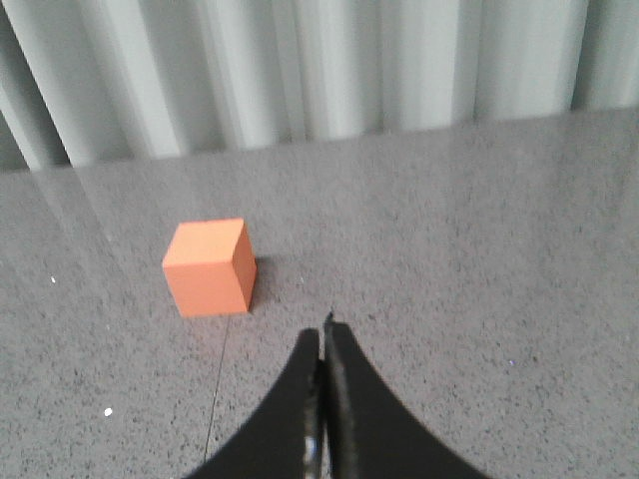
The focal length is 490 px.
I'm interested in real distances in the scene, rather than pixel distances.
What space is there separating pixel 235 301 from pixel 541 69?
0.524m

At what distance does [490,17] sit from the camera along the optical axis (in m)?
0.648

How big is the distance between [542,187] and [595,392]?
268 mm

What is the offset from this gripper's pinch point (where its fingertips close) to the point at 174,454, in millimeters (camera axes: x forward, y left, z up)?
(218, 99, -121)

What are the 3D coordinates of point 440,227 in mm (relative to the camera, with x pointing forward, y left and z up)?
(506, -128, 1)

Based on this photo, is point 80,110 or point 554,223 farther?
point 80,110

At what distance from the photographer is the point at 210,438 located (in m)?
0.340

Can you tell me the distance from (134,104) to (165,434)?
49.1 cm

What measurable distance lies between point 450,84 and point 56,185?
1.806 ft

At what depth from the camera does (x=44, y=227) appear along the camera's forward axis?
0.585 metres

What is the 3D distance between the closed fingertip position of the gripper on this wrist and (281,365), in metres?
0.280

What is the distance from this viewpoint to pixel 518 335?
38.4cm

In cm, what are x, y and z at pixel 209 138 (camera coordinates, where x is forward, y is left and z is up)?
(73.1, 15.9, 13.3)

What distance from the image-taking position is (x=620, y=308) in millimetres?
395

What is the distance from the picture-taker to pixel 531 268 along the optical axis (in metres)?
0.443

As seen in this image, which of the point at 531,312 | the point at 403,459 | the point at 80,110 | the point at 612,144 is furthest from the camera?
the point at 80,110

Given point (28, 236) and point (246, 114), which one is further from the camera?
point (246, 114)

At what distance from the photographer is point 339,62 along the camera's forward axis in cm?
64.5

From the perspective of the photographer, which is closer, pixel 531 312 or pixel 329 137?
pixel 531 312

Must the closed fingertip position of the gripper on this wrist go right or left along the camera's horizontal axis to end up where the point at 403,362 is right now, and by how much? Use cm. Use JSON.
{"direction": "right", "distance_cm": 6.3}

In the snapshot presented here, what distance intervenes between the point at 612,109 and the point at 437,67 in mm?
255

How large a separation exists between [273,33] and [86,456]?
0.514 m

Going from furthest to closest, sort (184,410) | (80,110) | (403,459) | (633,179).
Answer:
(80,110) → (633,179) → (184,410) → (403,459)

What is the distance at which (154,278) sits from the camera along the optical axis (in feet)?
1.599

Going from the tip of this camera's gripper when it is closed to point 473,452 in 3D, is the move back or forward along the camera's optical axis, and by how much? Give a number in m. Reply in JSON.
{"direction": "forward", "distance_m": 0.197}

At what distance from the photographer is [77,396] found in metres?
0.381

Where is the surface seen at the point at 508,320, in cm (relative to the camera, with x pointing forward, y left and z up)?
(39.7, -15.4, -7.4)
